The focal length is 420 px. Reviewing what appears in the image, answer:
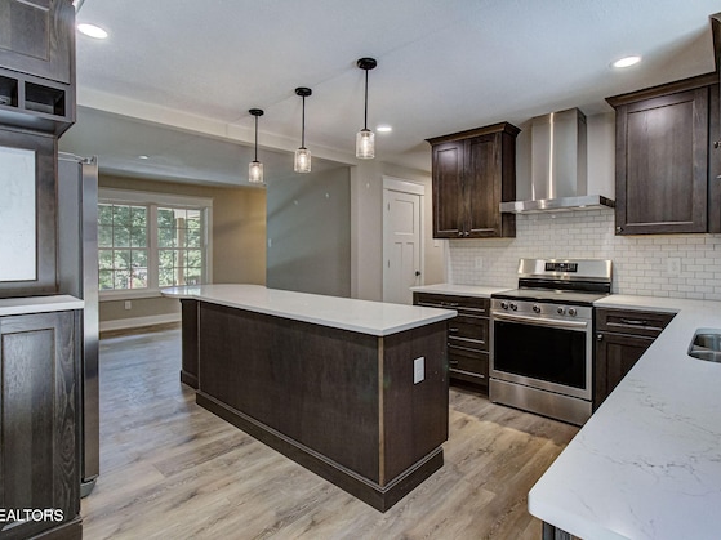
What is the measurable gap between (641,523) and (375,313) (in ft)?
5.88

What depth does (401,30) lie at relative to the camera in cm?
220

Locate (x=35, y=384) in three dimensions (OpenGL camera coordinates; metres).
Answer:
(-1.33, -0.47, -1.71)

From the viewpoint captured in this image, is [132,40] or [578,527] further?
[132,40]

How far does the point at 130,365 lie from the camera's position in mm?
4547

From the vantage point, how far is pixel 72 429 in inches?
70.7

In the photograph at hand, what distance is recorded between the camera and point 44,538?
1716 millimetres

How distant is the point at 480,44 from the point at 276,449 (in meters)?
2.70

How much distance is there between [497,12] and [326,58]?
1001 millimetres

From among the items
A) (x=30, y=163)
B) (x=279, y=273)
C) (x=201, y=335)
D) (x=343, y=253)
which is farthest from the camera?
(x=279, y=273)

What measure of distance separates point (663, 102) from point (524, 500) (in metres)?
2.82

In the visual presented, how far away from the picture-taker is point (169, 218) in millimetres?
7132

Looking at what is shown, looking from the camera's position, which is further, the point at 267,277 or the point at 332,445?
the point at 267,277

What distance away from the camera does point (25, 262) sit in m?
2.01

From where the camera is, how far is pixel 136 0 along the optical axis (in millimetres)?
1970

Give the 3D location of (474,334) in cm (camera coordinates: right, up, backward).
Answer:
(98, -56, -359)

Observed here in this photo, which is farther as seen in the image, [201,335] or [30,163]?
[201,335]

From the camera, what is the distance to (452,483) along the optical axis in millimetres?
2228

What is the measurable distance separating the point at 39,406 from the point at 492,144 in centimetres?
373

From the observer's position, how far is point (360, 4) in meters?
1.98

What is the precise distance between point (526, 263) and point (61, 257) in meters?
3.57

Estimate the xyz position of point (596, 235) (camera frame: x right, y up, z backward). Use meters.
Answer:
(2.01, 0.30, -3.53)

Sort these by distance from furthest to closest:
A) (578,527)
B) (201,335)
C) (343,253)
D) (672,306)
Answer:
1. (343,253)
2. (201,335)
3. (672,306)
4. (578,527)
